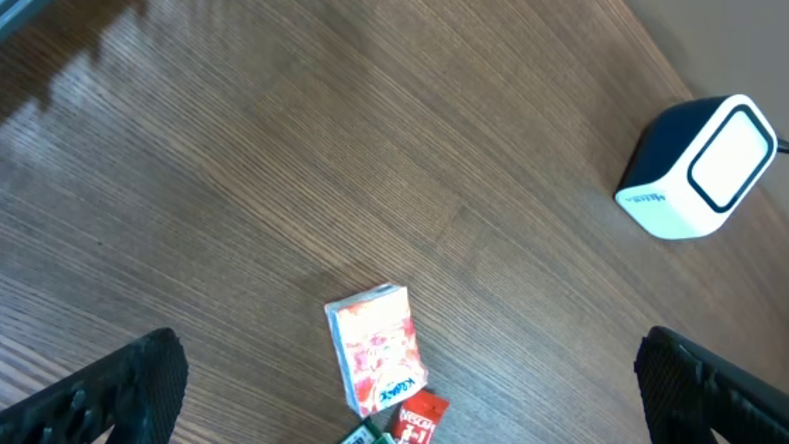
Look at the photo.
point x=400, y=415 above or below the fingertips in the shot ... below
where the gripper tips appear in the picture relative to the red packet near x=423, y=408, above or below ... above
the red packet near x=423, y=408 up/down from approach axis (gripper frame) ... down: 8.6 inches
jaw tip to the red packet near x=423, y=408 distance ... 10.7 inches
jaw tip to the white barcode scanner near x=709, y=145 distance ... 15.6 inches
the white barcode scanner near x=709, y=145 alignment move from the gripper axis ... right: 10.0 inches, then down: 2.5 inches
